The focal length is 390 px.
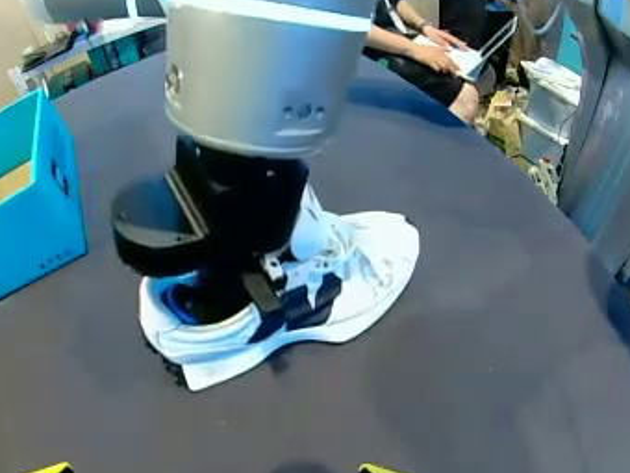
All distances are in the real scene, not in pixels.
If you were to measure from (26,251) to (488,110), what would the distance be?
5.328ft

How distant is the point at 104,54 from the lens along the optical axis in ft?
4.960

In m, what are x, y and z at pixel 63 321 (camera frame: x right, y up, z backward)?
(-0.303, -0.095, -0.397)

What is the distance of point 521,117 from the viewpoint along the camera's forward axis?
5.062 ft

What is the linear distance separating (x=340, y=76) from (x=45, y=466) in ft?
1.411

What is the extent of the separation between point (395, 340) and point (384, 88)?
0.519 metres

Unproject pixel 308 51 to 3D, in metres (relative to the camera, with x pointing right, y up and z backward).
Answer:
(0.002, 0.080, -0.155)

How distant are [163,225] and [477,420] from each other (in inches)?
12.73

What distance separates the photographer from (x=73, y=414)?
32.0 centimetres

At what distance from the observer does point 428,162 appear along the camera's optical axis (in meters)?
0.566

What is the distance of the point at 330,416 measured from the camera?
331mm

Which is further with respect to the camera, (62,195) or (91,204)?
(91,204)

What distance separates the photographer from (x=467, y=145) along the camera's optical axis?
600mm

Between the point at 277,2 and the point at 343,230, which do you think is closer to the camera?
the point at 277,2

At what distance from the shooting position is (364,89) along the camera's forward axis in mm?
714

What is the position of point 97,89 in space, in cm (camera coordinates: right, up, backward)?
(-51.0, 40.0, -83.4)

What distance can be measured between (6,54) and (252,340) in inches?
103.02

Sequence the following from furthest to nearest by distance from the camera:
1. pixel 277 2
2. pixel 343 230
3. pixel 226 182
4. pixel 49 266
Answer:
pixel 49 266 > pixel 343 230 > pixel 226 182 > pixel 277 2

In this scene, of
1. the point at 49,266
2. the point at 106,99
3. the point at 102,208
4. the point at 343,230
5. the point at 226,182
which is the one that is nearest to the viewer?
the point at 226,182

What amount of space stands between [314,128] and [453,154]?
0.458 metres

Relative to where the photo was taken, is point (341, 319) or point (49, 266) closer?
point (341, 319)

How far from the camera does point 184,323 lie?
0.967 feet

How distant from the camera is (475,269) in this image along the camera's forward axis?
17.32 inches
